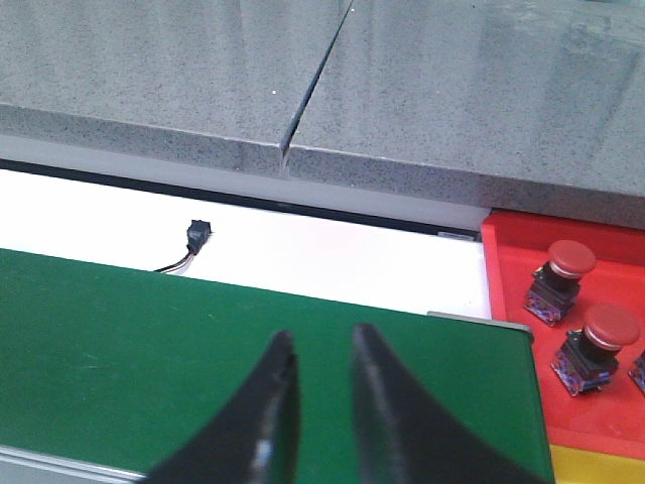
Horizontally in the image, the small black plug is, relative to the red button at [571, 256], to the left.
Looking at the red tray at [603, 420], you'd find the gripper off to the left in this shot.
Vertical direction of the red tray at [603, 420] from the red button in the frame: down
